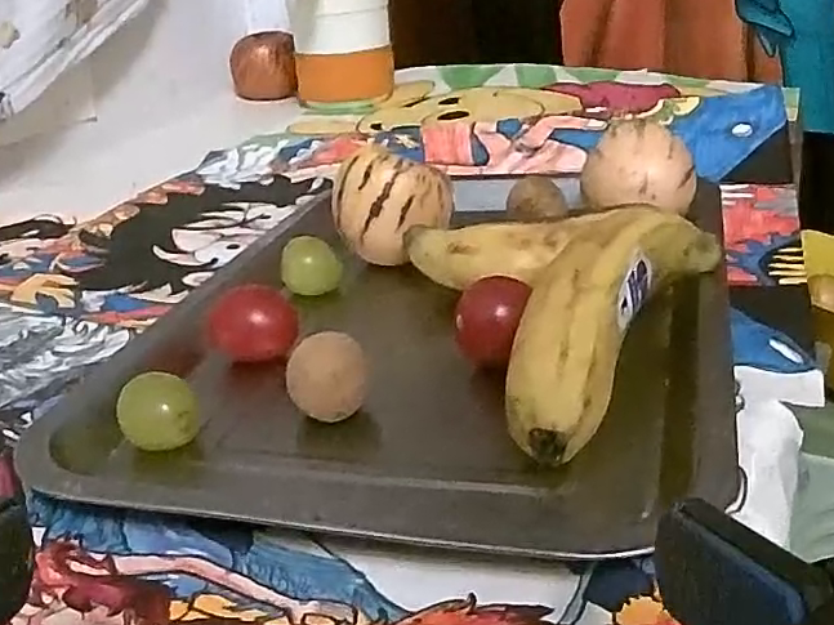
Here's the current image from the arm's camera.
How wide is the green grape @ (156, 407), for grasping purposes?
about 2.6 cm

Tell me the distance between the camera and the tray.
about 26.8 cm

